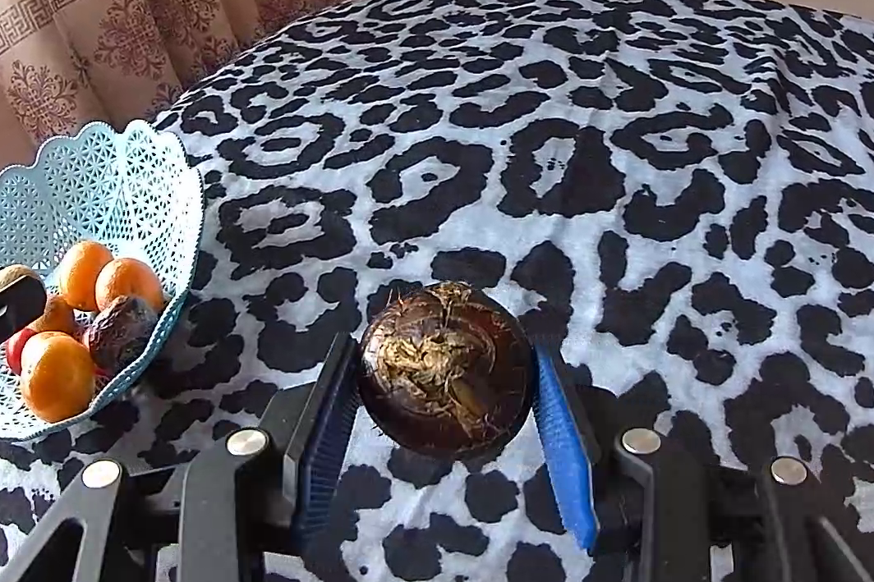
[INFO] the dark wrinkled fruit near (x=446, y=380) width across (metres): 0.039
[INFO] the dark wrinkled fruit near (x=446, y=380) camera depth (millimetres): 103
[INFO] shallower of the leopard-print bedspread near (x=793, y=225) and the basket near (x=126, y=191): leopard-print bedspread
